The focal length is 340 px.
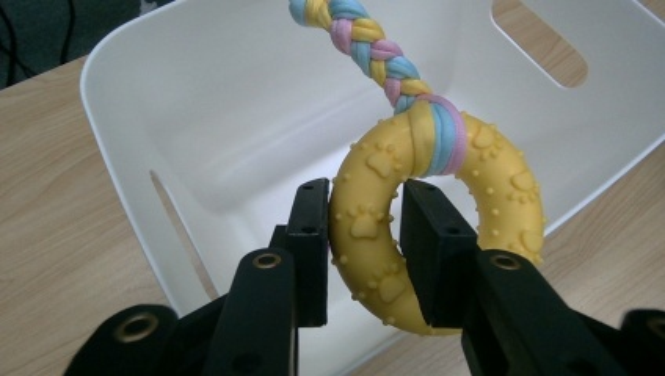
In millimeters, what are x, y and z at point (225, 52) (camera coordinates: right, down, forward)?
(-62, -80, 199)

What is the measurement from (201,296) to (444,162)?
10.9 centimetres

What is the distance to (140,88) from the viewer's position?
17.7cm

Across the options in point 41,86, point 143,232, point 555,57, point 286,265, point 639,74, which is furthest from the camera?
point 555,57

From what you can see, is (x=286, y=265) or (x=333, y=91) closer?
(x=286, y=265)

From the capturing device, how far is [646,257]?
0.915 ft

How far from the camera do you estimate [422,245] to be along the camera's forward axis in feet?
0.27

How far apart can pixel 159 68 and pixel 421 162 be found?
0.514 ft

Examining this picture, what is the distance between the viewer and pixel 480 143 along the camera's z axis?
8.8cm

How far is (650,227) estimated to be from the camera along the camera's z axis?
288 mm

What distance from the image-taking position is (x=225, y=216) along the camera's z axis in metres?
0.27

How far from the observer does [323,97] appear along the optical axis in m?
0.29

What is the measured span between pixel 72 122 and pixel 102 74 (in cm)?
19.8

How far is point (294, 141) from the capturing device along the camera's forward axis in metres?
0.29

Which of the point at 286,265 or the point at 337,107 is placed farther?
the point at 337,107

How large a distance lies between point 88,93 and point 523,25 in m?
0.41

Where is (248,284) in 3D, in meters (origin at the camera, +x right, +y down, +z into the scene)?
(-0.015, 0.018, 0.063)
